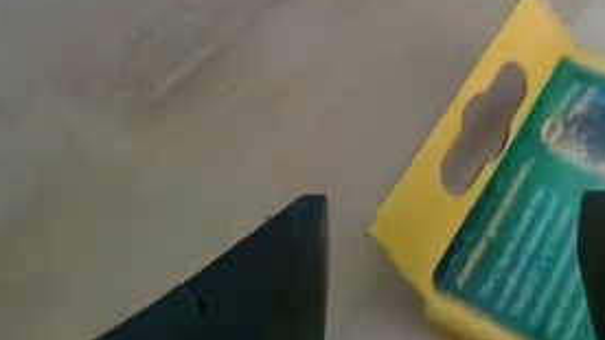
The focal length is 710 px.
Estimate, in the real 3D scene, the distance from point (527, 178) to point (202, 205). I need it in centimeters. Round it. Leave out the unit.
7

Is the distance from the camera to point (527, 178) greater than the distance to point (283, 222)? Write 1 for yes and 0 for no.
1

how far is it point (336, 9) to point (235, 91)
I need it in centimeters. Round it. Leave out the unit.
3

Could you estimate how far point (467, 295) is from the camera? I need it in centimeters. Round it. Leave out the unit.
13

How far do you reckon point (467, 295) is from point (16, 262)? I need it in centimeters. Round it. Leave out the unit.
9

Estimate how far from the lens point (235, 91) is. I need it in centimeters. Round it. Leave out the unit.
17

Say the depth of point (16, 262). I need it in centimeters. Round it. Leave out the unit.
15

